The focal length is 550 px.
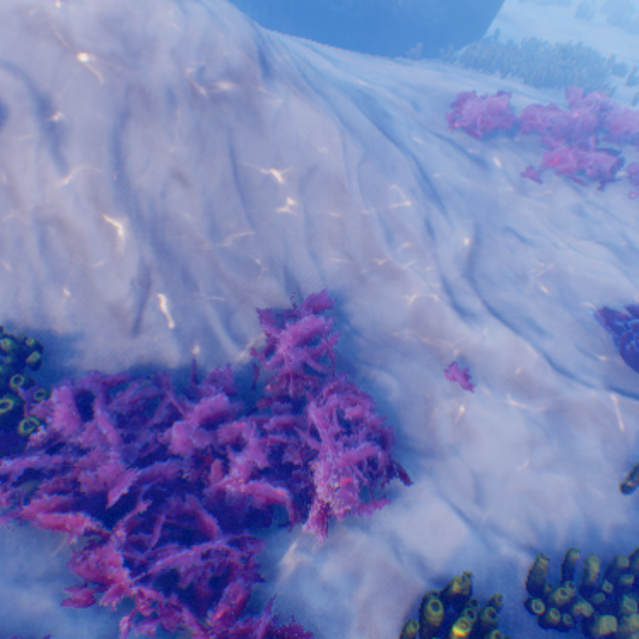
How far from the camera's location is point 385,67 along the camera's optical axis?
13.3 m

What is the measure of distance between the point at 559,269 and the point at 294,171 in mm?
5017

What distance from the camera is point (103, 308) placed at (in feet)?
21.5

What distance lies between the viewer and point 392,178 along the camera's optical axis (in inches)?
329

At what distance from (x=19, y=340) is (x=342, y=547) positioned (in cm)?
427

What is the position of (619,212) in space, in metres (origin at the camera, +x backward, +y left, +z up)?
(-10.30, -5.81, 2.10)

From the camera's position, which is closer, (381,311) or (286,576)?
(286,576)

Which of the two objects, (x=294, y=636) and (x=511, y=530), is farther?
(x=511, y=530)

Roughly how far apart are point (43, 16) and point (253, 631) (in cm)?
682

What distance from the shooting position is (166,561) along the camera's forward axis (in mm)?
5361

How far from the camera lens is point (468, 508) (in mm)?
6300

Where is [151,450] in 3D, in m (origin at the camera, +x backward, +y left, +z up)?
(-6.23, 1.84, -1.39)

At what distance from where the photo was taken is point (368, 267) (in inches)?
310

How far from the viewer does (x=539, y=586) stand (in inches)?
223

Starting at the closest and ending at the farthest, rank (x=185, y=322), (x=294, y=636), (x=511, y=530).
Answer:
(x=294, y=636) < (x=511, y=530) < (x=185, y=322)

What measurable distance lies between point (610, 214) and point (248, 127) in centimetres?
735

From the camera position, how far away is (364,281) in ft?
25.7

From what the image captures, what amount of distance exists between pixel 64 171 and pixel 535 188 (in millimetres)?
8223

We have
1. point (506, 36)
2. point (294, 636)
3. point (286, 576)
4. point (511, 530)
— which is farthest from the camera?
point (506, 36)

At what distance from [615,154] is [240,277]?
326 inches

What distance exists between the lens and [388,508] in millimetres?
6224

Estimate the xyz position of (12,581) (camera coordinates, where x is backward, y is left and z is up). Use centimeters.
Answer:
(-538, 280, -235)

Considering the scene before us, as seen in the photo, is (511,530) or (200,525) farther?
(511,530)
